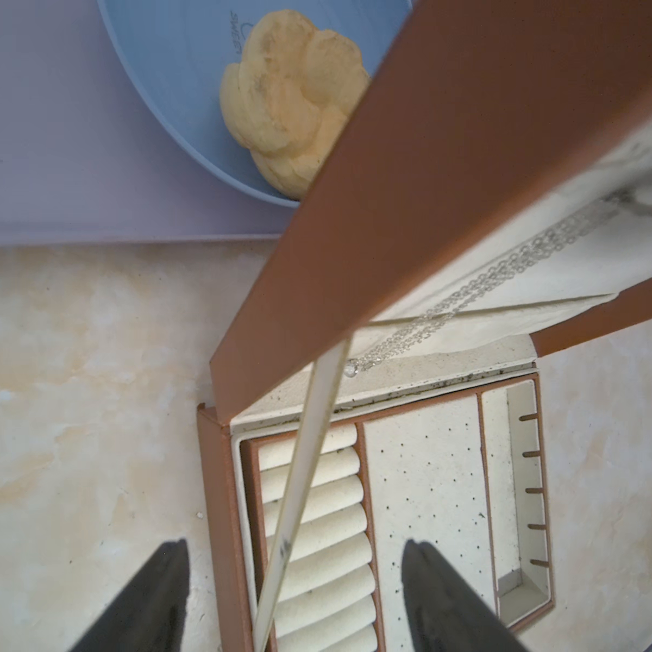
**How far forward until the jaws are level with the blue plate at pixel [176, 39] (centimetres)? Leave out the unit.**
18.7

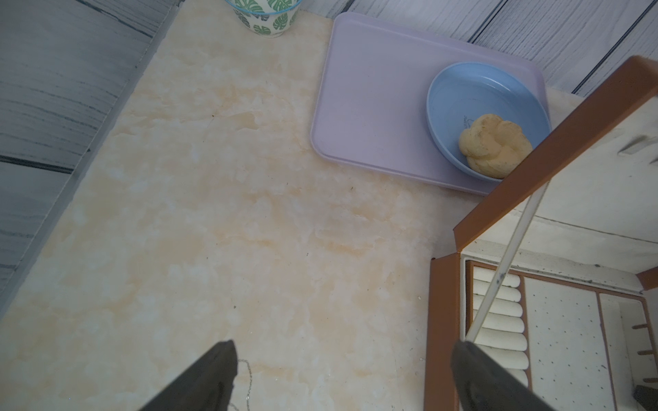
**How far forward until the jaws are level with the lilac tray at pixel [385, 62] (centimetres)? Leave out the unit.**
38.0

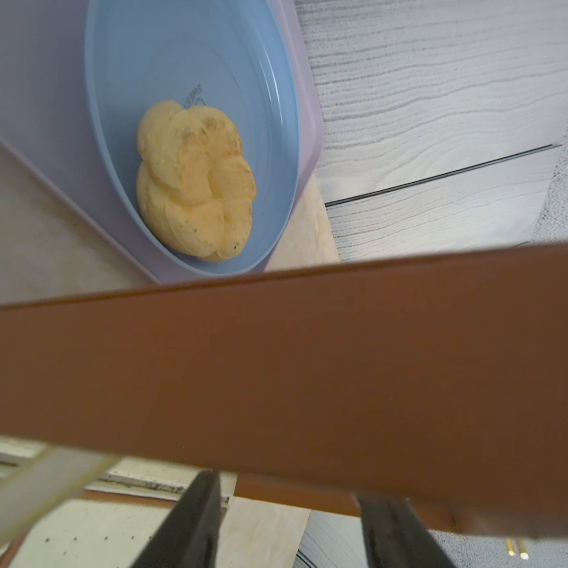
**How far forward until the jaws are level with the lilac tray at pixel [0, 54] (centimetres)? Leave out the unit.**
10.8

